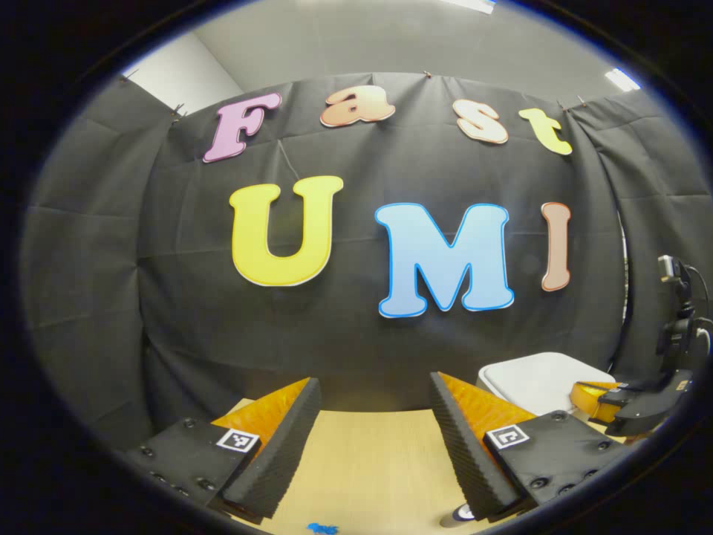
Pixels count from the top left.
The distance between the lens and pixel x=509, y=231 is 26.6 inches.
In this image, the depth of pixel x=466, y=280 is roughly 26.8 inches.
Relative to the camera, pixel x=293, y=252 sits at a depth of 28.5 inches.
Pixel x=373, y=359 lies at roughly 27.0 inches from the camera.
